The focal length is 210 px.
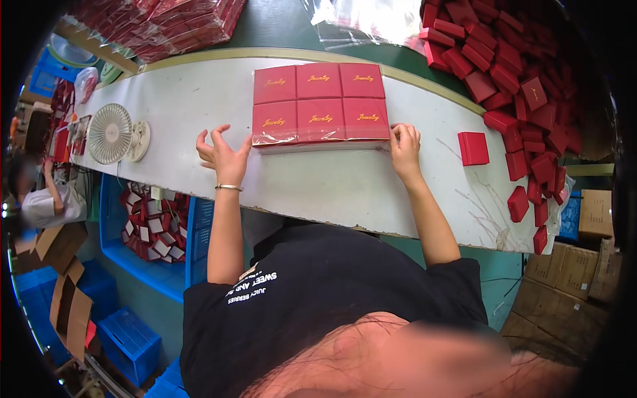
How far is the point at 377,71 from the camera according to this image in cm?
36.9

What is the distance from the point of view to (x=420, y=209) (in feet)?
1.238

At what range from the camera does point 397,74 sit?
44.3cm

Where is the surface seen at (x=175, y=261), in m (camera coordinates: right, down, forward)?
(-0.871, 0.364, 1.005)

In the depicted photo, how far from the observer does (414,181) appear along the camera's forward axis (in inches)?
14.69

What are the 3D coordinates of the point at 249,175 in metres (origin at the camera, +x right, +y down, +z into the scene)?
(-0.154, -0.062, 0.453)

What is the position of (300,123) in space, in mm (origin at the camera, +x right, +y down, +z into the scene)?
(-32, -152, 374)

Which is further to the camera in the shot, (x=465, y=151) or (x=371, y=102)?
(x=465, y=151)

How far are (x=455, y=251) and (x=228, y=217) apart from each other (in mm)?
473

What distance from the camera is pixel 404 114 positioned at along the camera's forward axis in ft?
1.458

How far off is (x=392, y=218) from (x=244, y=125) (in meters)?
0.418

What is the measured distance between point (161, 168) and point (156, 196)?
96mm

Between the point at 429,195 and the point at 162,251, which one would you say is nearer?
the point at 429,195

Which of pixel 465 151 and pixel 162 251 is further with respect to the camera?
pixel 162 251

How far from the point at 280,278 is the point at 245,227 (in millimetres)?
426

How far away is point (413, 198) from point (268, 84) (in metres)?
0.381

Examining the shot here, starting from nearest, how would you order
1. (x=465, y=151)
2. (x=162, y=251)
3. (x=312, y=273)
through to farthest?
1. (x=312, y=273)
2. (x=465, y=151)
3. (x=162, y=251)

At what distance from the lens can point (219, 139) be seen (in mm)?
365

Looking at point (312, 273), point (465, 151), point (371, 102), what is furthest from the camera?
point (465, 151)

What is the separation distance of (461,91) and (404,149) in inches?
13.96

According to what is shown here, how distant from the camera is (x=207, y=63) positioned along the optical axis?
43.2 centimetres

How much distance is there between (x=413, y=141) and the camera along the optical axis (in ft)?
1.234

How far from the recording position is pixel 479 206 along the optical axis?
1.499 feet
